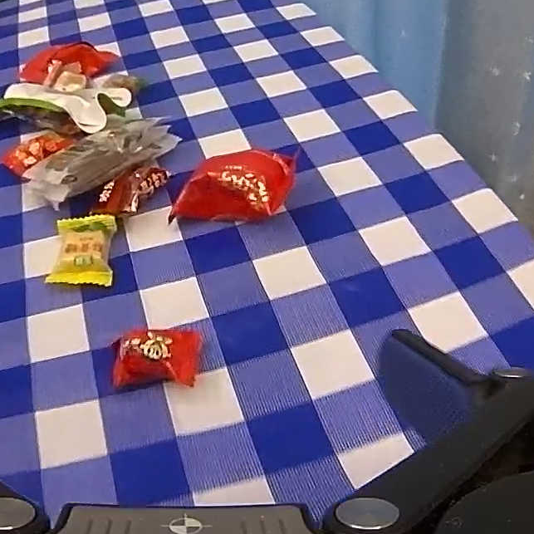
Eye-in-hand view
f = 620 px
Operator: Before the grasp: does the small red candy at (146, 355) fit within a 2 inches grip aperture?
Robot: yes
